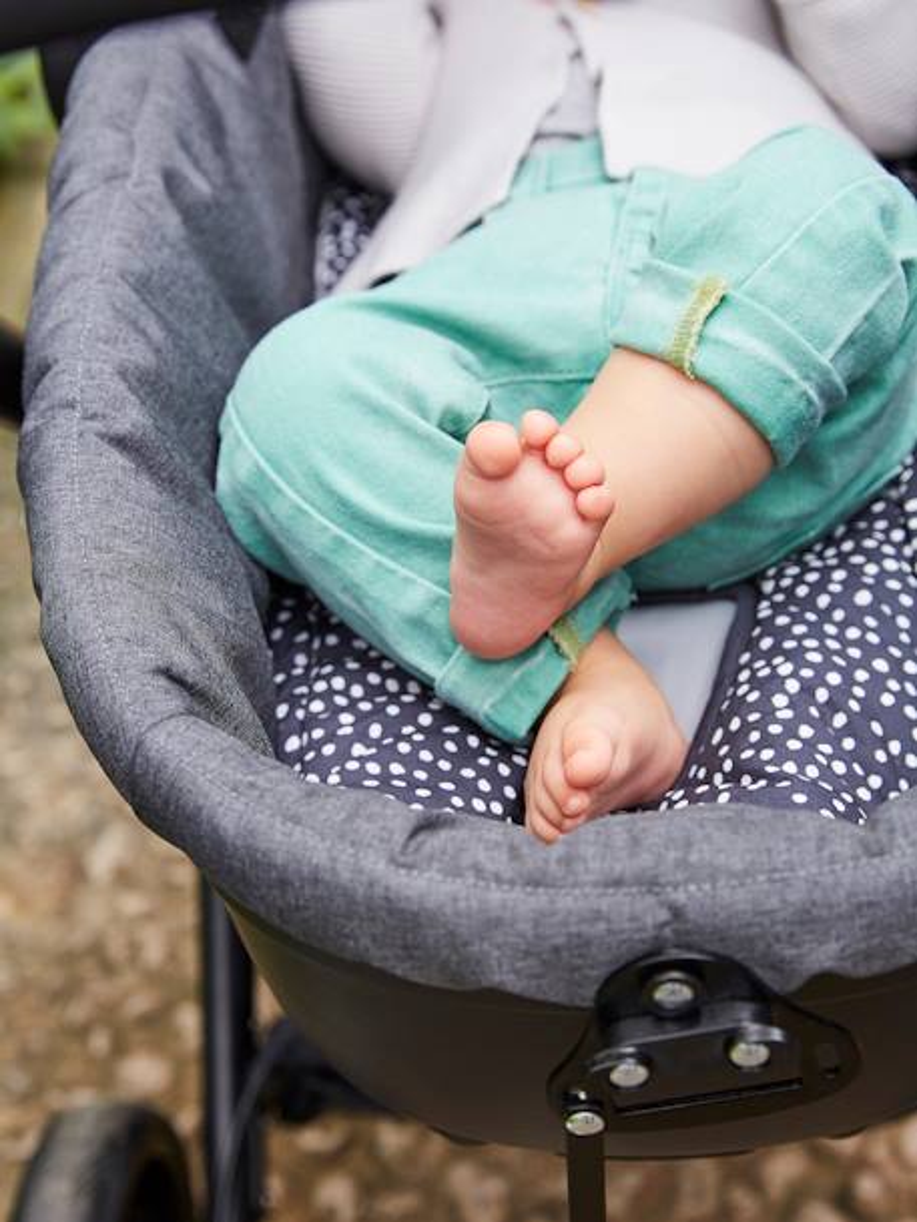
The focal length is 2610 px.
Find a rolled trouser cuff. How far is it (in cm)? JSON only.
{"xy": [731, 352], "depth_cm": 109.0}
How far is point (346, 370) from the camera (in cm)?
114.6
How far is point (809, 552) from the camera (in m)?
1.244
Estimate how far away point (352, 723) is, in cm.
115.5
